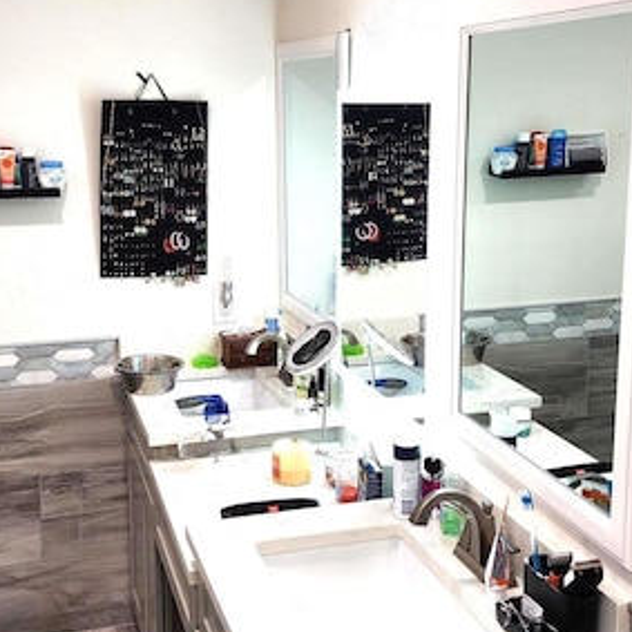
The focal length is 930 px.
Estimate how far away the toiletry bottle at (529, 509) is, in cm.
178.0
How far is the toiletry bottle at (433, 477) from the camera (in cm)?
209.6
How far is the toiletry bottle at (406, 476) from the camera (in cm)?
208.8
